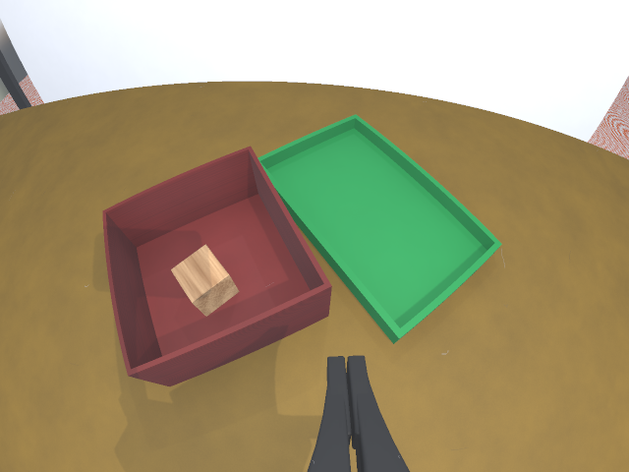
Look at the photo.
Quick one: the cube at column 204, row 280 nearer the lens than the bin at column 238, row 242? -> yes
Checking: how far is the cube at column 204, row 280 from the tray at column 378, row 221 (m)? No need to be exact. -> Around 0.14 m.
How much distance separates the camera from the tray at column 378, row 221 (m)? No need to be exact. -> I'd say 0.25 m.
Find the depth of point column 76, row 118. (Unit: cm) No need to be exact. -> I'd estimate 37 cm.
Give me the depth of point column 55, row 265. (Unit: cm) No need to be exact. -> Estimated at 23 cm.
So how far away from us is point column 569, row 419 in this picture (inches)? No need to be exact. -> About 6 in.
